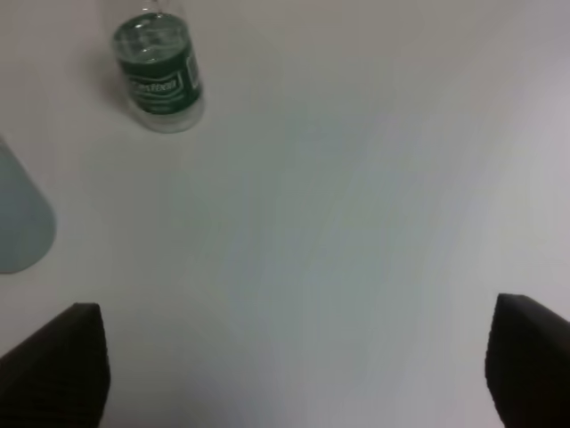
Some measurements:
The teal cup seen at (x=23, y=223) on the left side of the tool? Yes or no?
Yes.
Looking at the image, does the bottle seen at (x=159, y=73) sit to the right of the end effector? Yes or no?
No.
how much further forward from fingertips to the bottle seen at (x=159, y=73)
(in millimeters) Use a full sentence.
Measured along the approach axis, the fingertips are short of the bottle seen at (x=159, y=73) by 289 millimeters.
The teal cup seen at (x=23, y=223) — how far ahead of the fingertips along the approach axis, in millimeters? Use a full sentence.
Moving straight along its axis, the tool tip reaches the level of the teal cup seen at (x=23, y=223) after 221 millimeters.
